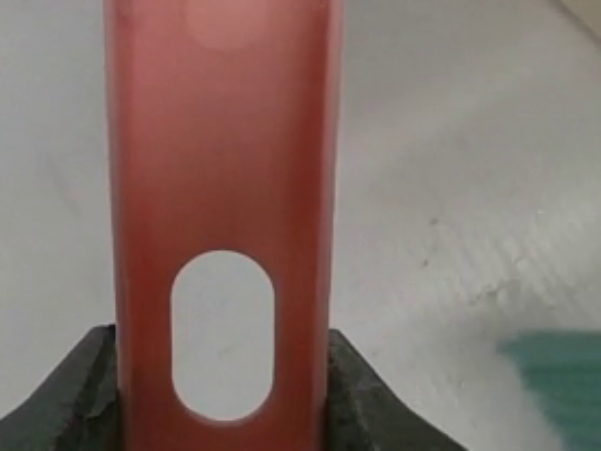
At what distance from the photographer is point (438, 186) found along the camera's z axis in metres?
0.38

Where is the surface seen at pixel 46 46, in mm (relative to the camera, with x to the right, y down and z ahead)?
(-111, -78, 406)

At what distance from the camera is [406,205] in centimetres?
38.5

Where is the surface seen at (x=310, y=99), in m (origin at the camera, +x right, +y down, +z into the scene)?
(0.001, -0.015, 0.110)

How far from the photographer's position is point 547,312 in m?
0.38

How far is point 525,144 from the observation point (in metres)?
0.38

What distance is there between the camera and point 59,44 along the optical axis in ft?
1.33

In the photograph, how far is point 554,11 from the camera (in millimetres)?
386

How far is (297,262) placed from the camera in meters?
0.12

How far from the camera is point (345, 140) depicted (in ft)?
1.28

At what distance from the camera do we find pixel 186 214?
4.42 inches

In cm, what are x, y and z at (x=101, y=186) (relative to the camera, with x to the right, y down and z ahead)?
(-8.5, -1.7, 39.8)

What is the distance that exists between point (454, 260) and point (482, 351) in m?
0.04

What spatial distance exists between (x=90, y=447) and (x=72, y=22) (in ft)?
1.11
